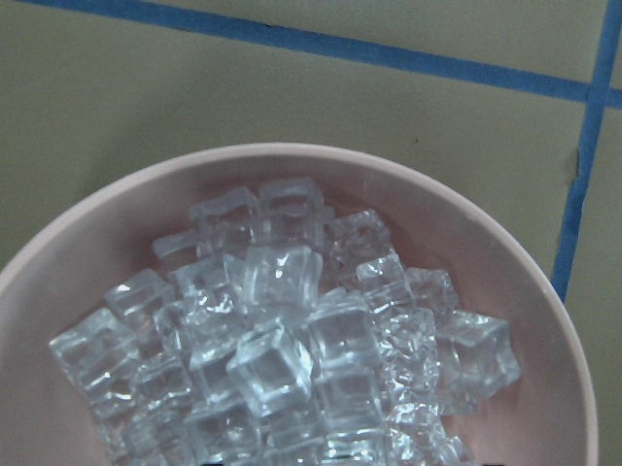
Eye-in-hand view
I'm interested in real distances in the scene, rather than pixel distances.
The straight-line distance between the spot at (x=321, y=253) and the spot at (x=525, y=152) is 131 mm.
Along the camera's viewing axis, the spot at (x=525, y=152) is 231 mm out.
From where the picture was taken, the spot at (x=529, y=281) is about 140 mm away.
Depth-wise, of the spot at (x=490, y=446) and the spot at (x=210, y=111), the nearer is the spot at (x=490, y=446).
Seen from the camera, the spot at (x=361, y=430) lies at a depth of 177 mm.
